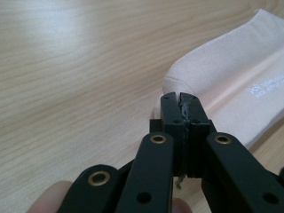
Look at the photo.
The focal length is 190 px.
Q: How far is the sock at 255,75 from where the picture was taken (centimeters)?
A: Roughly 14.1 cm.
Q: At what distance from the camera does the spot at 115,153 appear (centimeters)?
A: Roughly 13.7 cm.
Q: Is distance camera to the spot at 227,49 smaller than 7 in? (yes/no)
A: Yes.
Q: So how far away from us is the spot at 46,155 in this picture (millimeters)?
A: Roughly 131 mm.
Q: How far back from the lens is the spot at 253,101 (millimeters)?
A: Roughly 122 mm.
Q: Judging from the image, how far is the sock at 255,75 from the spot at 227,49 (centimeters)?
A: Roughly 3.2 cm.
